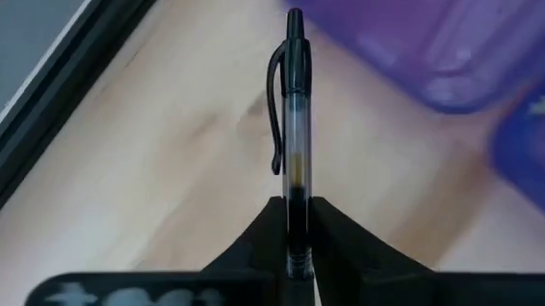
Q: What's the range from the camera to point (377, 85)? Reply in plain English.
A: The camera is separated from point (377, 85) by 174 mm.
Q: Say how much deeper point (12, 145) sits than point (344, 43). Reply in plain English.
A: Point (12, 145) is farther from the camera than point (344, 43) by 28 mm.
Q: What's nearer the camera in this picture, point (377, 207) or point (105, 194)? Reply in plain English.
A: Of point (377, 207) and point (105, 194), nearest the camera position is point (377, 207).
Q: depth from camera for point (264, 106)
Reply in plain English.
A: The picture puts point (264, 106) at a depth of 185 mm.
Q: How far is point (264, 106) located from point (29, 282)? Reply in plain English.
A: A string stretched from point (264, 106) to point (29, 282) would measure 187 mm.
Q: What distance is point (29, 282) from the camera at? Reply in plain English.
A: The camera sees point (29, 282) at a depth of 196 mm.
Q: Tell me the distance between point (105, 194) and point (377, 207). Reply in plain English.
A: Straight-line distance, point (105, 194) to point (377, 207): 164 mm.
